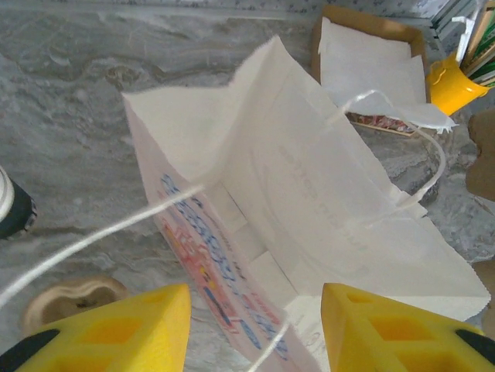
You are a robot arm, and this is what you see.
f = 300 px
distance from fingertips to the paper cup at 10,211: 0.349 meters
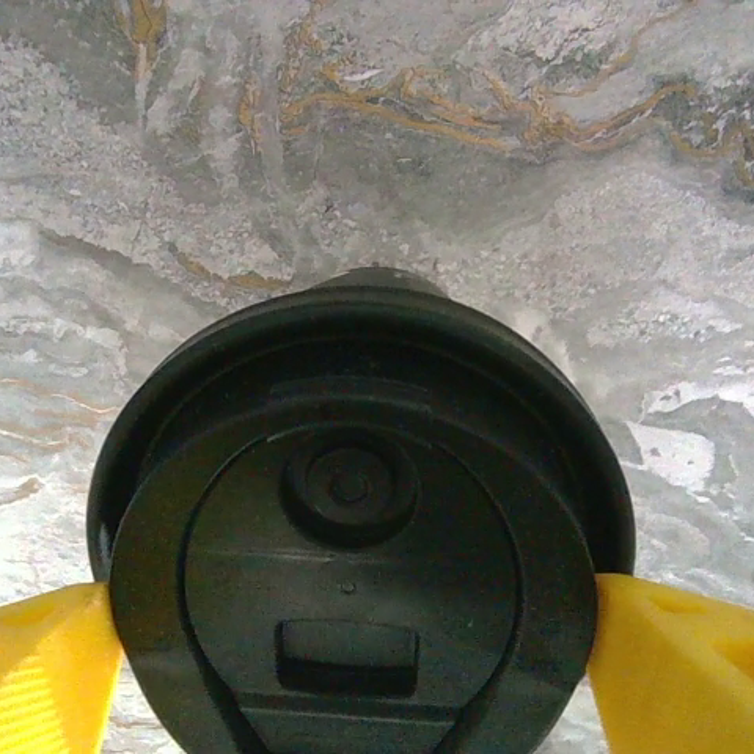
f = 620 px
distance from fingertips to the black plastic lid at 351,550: 0.013 meters
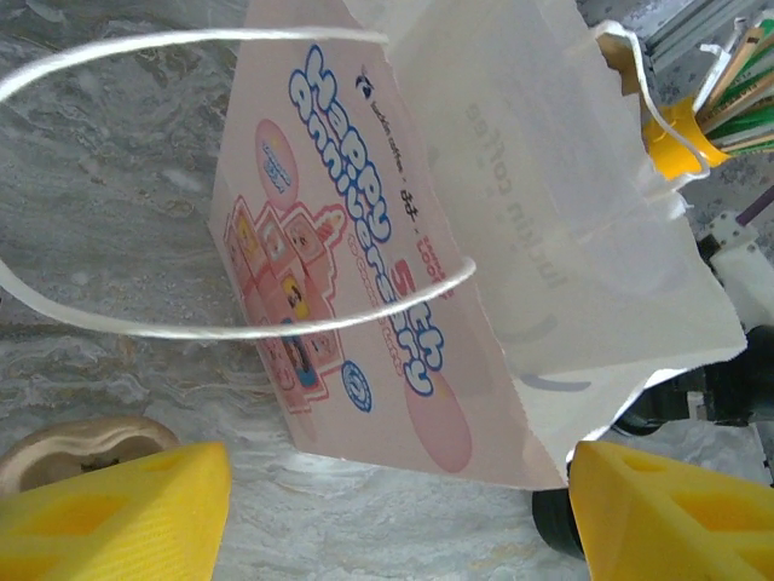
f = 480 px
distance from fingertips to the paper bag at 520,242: 0.183 meters
